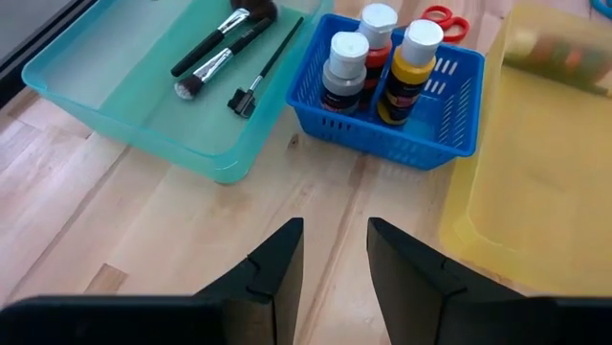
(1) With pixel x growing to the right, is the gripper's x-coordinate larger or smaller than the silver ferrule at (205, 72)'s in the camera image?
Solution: larger
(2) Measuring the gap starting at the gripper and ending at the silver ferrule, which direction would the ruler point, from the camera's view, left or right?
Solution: left
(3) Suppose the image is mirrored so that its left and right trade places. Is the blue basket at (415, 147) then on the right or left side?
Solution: left
